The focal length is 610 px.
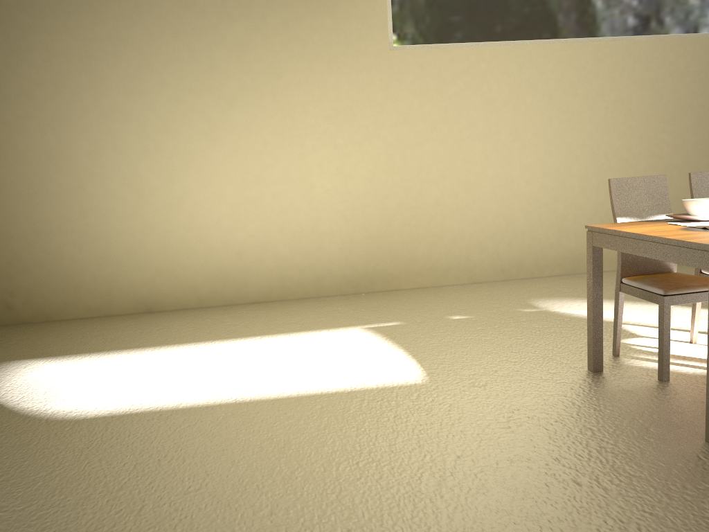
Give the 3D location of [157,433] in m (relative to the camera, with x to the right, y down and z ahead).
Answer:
(-0.92, 0.78, 2.87)

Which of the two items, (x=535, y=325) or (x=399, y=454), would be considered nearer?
(x=399, y=454)

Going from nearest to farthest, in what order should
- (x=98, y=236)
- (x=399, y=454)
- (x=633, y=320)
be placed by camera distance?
(x=399, y=454) → (x=633, y=320) → (x=98, y=236)

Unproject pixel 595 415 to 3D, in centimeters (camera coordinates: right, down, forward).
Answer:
(108, 67, 276)

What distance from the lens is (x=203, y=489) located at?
232cm

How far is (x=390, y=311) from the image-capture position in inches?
198

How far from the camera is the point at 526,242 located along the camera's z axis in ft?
19.6

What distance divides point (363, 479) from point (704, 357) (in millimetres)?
2225

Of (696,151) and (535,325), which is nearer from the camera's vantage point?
(535,325)

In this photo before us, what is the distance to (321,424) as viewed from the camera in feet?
9.37

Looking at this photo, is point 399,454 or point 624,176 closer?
point 399,454

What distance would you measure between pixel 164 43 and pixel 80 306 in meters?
2.43

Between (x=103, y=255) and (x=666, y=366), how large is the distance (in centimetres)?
453

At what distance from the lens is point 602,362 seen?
10.8ft

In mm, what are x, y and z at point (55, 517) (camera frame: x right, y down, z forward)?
(-1071, 898, 2197)

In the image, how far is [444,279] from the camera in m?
5.91

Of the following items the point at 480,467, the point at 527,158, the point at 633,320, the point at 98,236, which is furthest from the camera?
the point at 527,158

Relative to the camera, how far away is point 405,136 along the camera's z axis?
5.67 m

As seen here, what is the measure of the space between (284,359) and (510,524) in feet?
7.13

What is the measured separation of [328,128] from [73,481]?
386 centimetres

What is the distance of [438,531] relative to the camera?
196cm

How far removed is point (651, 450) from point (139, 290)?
4455 millimetres

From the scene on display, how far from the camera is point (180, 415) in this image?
307 cm
